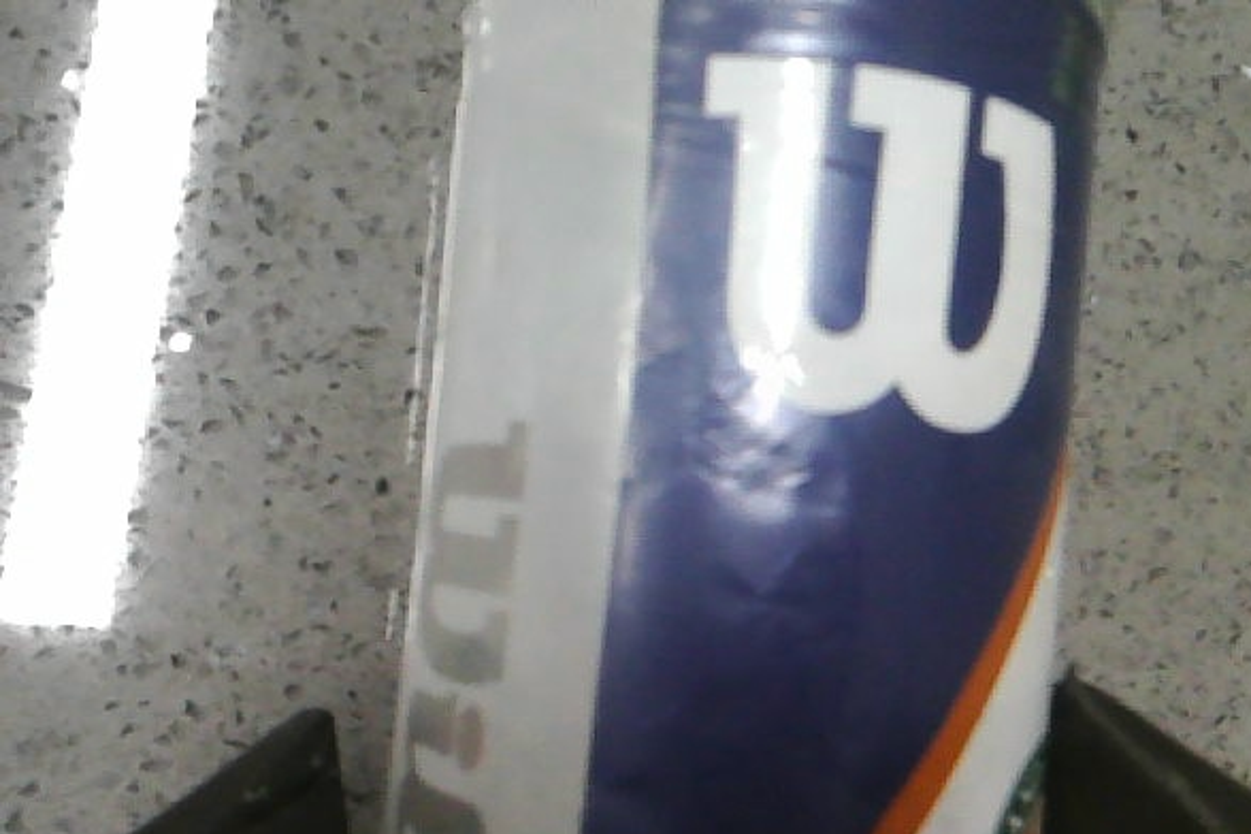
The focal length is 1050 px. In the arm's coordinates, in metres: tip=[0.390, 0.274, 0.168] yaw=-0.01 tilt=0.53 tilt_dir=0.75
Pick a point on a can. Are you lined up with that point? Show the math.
Can: pixel (727, 662)
Going straight down, the gripper lands at: (702, 775)
Gap right in the image ≈ -0.013 m (measured parallel to the ground, though from here the point appears right of the landing spot)
Gap up in the image ≈ 0.019 m
Image right, in the arm's axes = (cos(yaw), sin(yaw)) = (cos(-0.01), sin(-0.01)) = (1.000, -0.010)
Image up, in the arm's axes = (-sin(yaw), cos(yaw)) = (0.010, 1.000)
Move = gap right × image right + gap up × image up = -0.013 × (1.000, -0.010) + 0.019 × (0.010, 1.000) = (-0.013, 0.019) m
Target = tip + move = (0.390, 0.274) + (-0.013, 0.019) = (0.377, 0.293) m
Length of the move = √((-0.013)² + 0.019²) = 0.023 m
Lined up (within 0.02 m)? 0.023 ≥ 0.02, so no
